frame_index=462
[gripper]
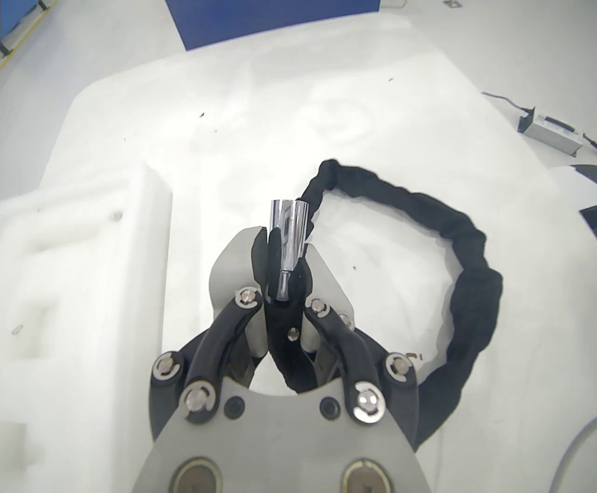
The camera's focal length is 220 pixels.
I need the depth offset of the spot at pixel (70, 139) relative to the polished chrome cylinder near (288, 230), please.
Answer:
It's 198 mm deeper.
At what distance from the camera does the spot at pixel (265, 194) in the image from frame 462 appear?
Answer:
It's roughly 231 mm from the lens.
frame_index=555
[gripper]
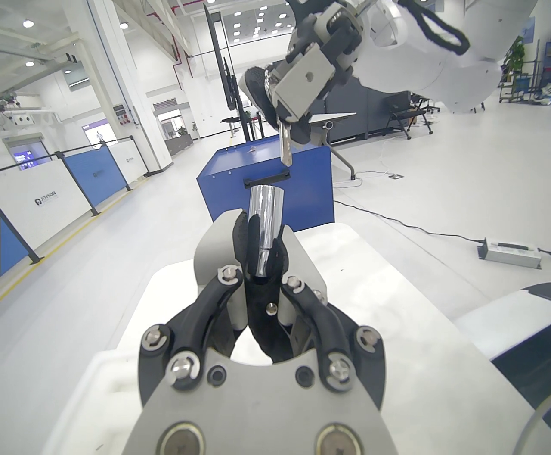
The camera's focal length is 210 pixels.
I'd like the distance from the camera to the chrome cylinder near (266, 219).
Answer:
It's 116 mm away.
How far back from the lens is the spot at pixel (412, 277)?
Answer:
Roughly 1138 mm.
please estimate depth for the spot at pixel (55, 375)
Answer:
Maybe 1020 mm.
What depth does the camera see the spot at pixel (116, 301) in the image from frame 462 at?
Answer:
It's 164 mm away.
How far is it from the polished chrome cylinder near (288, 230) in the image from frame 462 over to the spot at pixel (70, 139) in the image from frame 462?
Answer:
I get 416 mm.
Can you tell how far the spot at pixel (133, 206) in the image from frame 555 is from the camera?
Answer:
Estimated at 3563 mm.
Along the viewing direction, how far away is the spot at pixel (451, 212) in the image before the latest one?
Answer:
It's roughly 175 mm from the lens.
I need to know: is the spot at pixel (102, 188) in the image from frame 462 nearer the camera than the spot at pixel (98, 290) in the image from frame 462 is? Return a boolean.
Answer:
false
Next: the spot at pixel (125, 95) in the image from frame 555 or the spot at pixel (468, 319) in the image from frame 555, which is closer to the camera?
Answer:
I'd say the spot at pixel (468, 319) in the image from frame 555.
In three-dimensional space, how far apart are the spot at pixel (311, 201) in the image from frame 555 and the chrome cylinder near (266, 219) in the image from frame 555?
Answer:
Estimated: 569 mm.
